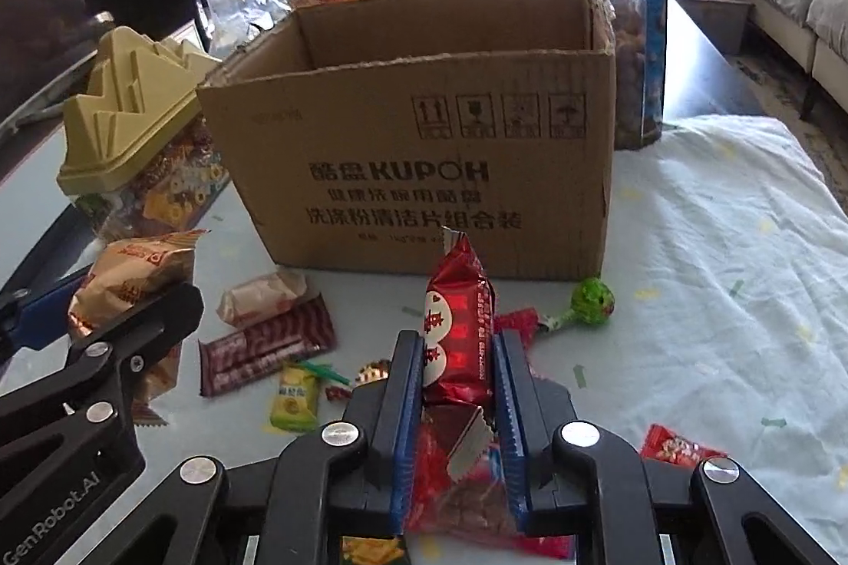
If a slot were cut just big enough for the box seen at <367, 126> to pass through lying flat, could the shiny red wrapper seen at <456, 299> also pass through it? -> Yes
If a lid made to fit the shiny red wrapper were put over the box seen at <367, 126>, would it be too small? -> Yes
